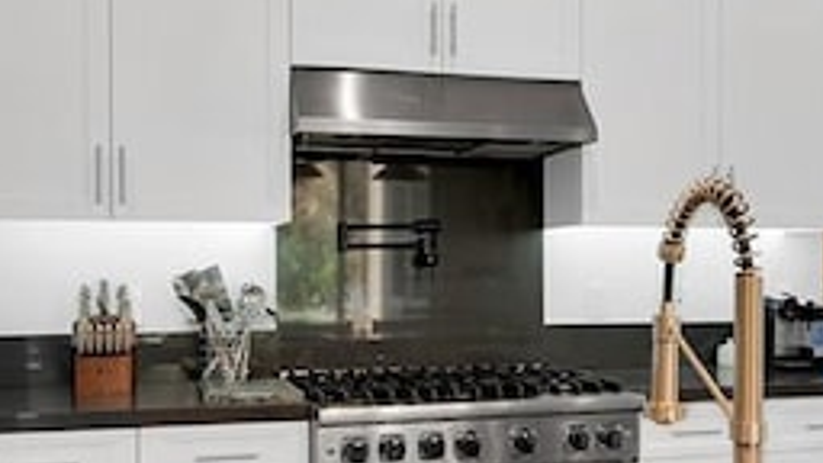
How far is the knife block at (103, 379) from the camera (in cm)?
321.9
